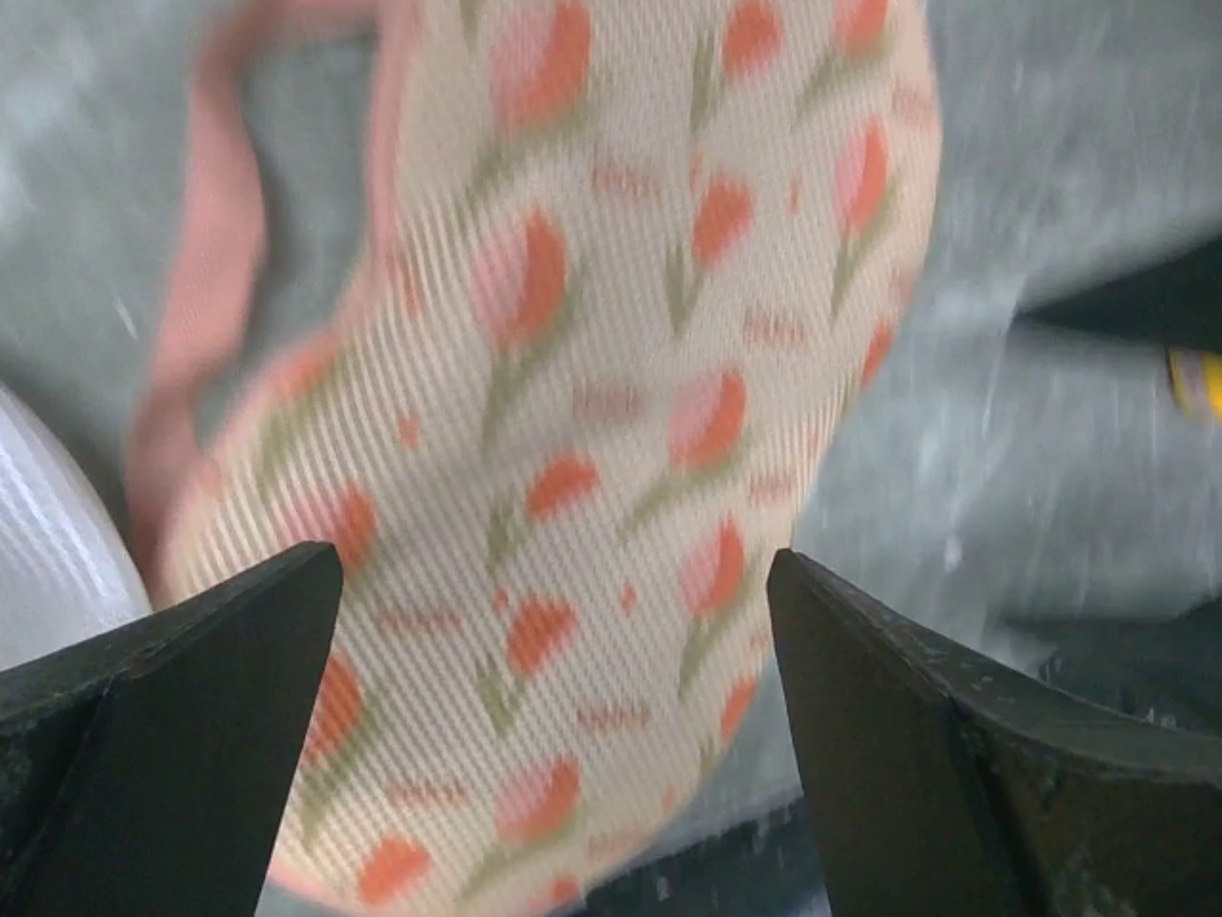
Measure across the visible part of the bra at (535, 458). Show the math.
True span ≈ 19.6 cm
Edges: (128, 458), (820, 458)
Apparent span = 820 - 128 = 692 px
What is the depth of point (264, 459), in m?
0.190
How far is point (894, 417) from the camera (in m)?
0.309
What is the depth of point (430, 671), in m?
0.219
